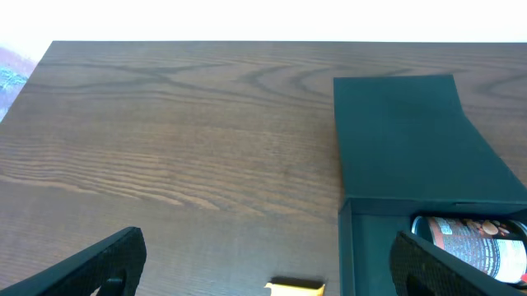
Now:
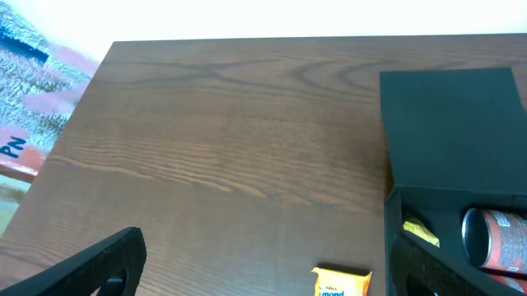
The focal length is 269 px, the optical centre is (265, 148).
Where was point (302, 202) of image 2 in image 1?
[256, 214]
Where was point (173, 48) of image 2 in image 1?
[120, 49]
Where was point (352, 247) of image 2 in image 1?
[306, 258]
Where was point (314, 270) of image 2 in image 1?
[267, 285]
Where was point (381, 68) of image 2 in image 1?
[334, 74]
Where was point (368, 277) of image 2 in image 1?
[321, 290]
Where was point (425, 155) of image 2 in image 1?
[374, 164]
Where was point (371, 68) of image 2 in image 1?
[325, 74]
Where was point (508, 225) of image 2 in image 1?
[450, 233]
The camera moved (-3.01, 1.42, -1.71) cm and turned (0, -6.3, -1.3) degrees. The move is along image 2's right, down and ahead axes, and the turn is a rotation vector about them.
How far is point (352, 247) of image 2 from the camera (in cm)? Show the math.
Match in image 1: (306, 258)
Lens distortion: small
Corrected for the turn = (306, 258) rotated by (0, 6.3, 1.3) degrees = (334, 262)
Parallax in x = 334 - 352 = -18 px
Pixels from centre = 334 - 265 = 69 px
Depth = (focal length × move right - pixels from centre × move ahead) / parallax = (269 × (-3.01) - 69 × (-1.71)) / (-18) = (-809.69 - (-117.99)) / (-18) = -691.7 / (-18) = 38.4 cm
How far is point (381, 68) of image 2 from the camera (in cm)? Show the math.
Match in image 1: (334, 74)
Lens distortion: small
Corrected for the turn = (334, 74) rotated by (0, 6.3, 1.3) degrees = (368, 73)
Parallax in x = 368 - 381 = -13 px
Pixels from centre = 368 - 265 = 103 px
Depth = (focal length × move right - pixels from centre × move ahead) / parallax = (269 × (-3.01) - 103 × (-1.71)) / (-13) = (-809.69 - (-176.13)) / (-13) = -633.56 / (-13) = 48.7 cm
